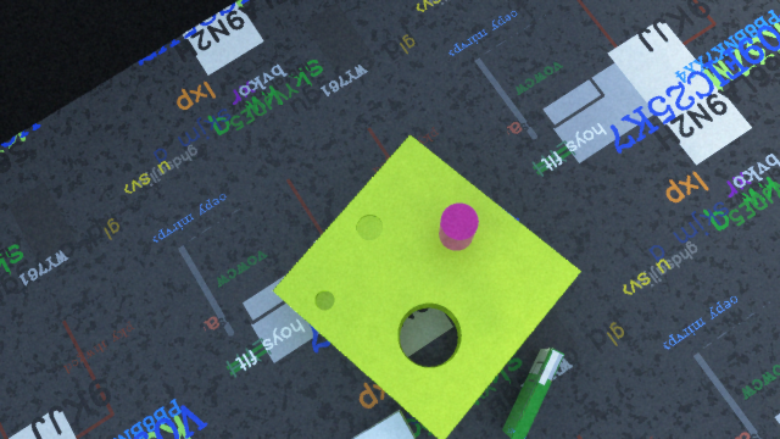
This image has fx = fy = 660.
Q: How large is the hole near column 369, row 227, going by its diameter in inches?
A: 0.6
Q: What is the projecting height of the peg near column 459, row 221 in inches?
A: 1.4
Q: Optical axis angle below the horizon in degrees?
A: 78
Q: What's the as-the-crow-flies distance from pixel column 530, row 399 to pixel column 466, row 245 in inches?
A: 3.7
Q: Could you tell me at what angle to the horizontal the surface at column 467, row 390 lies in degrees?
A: 0
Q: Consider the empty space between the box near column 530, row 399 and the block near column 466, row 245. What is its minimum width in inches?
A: 0.6
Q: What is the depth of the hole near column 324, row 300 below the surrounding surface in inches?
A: 0.2
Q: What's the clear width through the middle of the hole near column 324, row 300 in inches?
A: 0.5
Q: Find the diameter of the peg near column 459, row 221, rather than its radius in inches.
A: 0.8
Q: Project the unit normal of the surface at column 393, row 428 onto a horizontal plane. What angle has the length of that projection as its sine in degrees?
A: 0
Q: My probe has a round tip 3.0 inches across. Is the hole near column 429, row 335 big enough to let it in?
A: no
